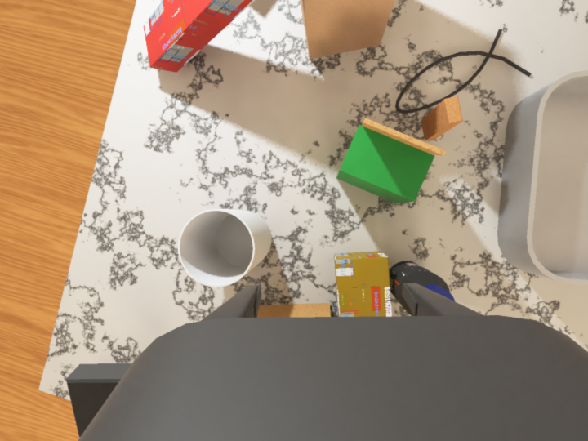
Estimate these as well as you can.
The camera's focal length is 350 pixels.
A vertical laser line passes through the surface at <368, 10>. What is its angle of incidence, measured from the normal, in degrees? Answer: 90
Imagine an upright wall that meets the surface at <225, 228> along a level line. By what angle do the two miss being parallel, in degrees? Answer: 90
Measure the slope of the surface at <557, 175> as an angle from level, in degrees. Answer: 0
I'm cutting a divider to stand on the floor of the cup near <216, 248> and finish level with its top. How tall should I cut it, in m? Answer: 0.10
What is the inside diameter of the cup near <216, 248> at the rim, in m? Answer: 0.07
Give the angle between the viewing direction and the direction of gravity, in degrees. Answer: 5
